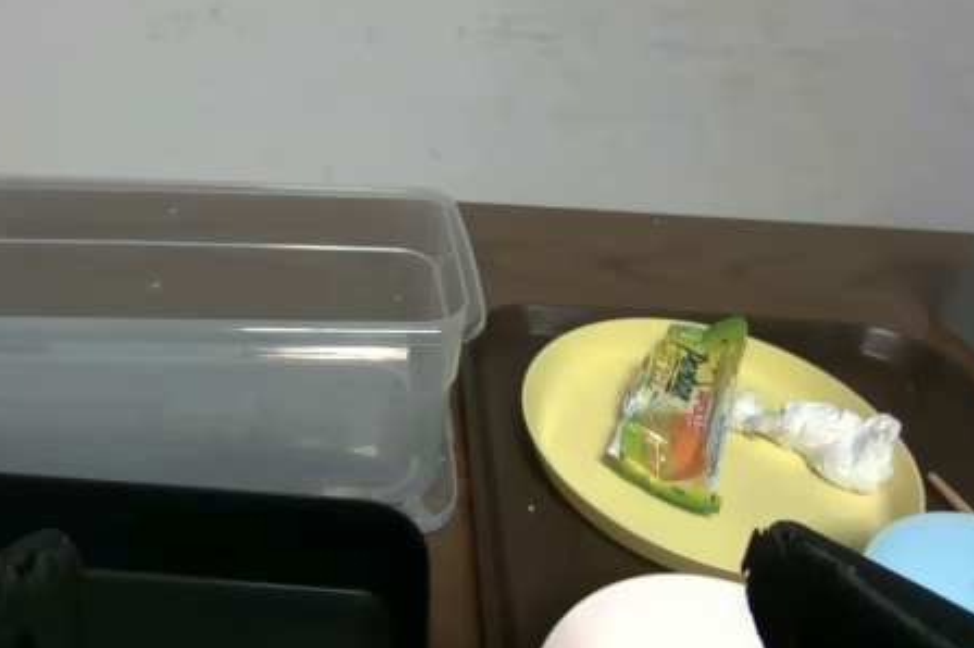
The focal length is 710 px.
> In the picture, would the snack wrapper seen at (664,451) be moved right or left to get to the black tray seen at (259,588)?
left
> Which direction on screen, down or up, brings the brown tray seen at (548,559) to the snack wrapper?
up
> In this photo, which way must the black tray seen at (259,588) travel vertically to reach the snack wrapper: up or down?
up
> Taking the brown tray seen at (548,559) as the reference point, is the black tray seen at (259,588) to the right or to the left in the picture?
left
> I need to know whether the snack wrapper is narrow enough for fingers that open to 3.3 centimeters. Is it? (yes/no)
No.
